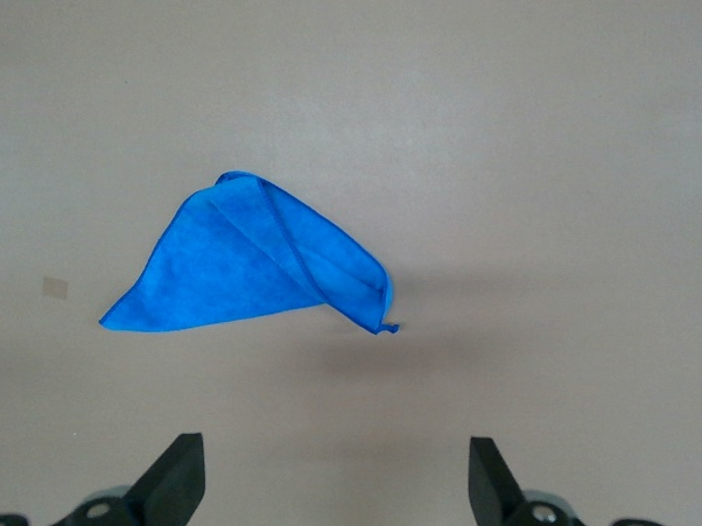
Gripper needs to face the blue towel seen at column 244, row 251. What's the shift across and up/down in cm? Answer in JSON. Count right and down as positive.
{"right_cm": -13.6, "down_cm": -5.2}
If the end effector travels 20 centimeters straight along where it's pointed, does it stop short of the blue towel? Answer in JSON.
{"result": true}
